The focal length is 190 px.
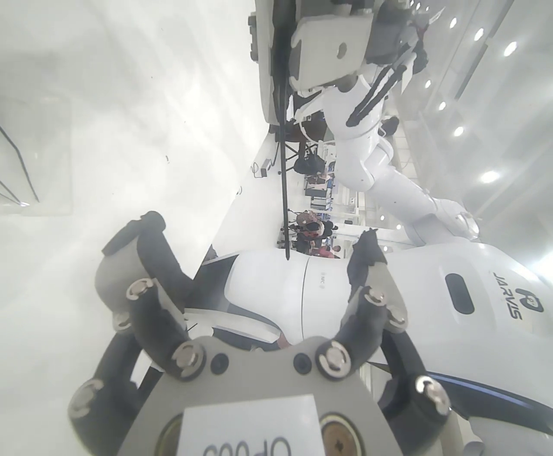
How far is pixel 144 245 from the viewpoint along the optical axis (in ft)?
0.299

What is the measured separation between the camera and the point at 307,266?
0.476 metres

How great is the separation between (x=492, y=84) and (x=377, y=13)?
19.678ft

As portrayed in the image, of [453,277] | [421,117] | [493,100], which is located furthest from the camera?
[421,117]

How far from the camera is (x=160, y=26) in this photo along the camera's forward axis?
26.4cm

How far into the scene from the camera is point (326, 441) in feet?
0.159

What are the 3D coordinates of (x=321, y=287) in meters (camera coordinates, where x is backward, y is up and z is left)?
(-0.422, -0.134, -0.122)

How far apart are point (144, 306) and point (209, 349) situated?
30 mm

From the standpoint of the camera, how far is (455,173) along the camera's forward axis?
4289mm

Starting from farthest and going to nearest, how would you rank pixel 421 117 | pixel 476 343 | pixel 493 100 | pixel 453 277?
pixel 421 117 > pixel 493 100 > pixel 453 277 > pixel 476 343

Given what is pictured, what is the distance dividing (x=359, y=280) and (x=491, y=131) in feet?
18.885

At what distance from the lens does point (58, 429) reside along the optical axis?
8.15 inches

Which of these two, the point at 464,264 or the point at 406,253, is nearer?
the point at 464,264

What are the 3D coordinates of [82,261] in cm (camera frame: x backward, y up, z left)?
(-21.1, -3.8, 20.1)

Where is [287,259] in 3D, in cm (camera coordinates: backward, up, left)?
(-50.1, -8.7, -5.5)

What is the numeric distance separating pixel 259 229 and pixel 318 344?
275.1 centimetres

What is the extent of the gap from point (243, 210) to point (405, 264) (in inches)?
74.33

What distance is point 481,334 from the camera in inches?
11.26

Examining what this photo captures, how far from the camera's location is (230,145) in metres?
0.480

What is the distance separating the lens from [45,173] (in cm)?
17.5

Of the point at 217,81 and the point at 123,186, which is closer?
the point at 123,186

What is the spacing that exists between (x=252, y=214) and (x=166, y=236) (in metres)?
2.162

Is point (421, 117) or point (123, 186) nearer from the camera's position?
point (123, 186)
